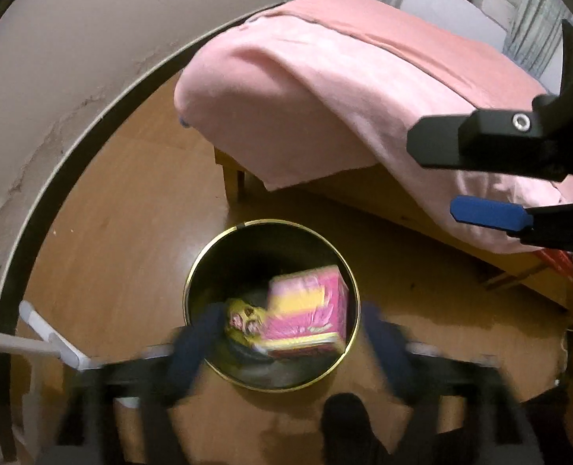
Roughly how far is pixel column 85, row 279 from pixel column 349, row 213 in the actual scene?
(1) 19 cm
(2) 78 cm
(3) 38 cm
(4) 9 cm
Answer: 2
Tell me the distance from the viewpoint to pixel column 197, row 154.
(1) 71 cm
(2) 24 cm
(3) 41 cm
Answer: 1
For pixel column 404, row 208 and pixel column 304, row 162, whose distance to the camera is larger?
(1) pixel column 404, row 208
(2) pixel column 304, row 162
Answer: 1
Please report the distance between the lens and pixel column 349, row 213.
(1) 69 cm
(2) 38 cm
Answer: 1
